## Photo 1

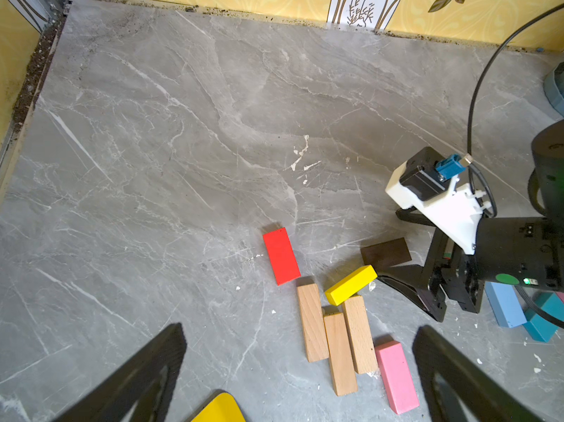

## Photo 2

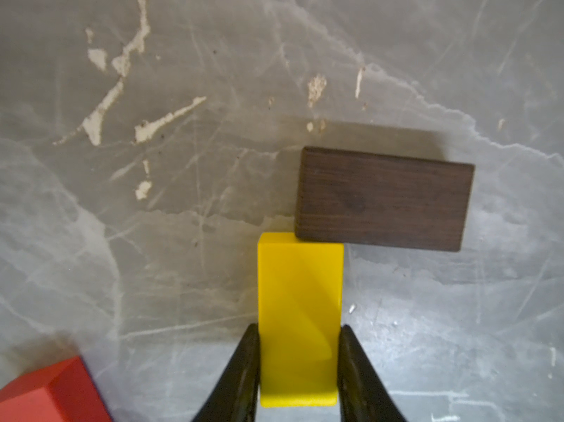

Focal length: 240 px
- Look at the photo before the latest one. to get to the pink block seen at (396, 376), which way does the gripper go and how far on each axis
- The fingertips need to go 11.4 cm right, 19.4 cm down and 9.2 cm forward.
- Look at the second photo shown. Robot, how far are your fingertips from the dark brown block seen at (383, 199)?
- About 6.2 cm.
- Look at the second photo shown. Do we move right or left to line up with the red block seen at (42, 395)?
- Should be left.
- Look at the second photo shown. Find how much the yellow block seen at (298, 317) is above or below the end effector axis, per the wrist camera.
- 1.6 cm up in the tool frame.
